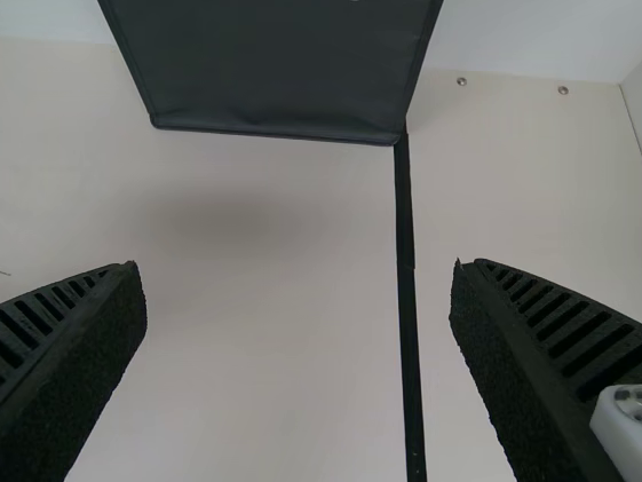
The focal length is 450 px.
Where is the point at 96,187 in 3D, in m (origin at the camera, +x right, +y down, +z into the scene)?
(-0.245, -0.059, 0.495)

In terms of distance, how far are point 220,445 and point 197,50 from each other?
0.367 meters

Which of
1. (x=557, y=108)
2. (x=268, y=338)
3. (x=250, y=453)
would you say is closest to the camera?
(x=250, y=453)

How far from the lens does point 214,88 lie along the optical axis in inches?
18.96

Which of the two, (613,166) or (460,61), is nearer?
(613,166)

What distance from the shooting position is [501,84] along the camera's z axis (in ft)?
1.956

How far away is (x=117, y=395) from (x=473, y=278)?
39.4 cm

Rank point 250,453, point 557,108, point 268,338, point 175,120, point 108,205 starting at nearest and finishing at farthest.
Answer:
point 250,453
point 268,338
point 108,205
point 175,120
point 557,108

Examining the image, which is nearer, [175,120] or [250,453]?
[250,453]

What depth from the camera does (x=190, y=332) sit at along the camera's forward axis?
432mm

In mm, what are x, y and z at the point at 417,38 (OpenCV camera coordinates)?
(90, -188, 416)

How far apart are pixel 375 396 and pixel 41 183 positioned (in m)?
0.419

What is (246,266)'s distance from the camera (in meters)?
0.464

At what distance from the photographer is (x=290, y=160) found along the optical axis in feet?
1.715

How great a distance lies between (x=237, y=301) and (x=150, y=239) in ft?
0.379

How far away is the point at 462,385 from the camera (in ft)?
1.392

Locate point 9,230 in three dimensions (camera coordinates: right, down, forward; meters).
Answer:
(-0.322, -0.011, 0.468)

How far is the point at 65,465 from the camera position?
0.080 m

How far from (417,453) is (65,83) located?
576mm

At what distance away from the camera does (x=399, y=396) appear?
41.7cm

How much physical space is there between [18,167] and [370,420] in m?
0.461

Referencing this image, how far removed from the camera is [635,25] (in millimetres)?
534
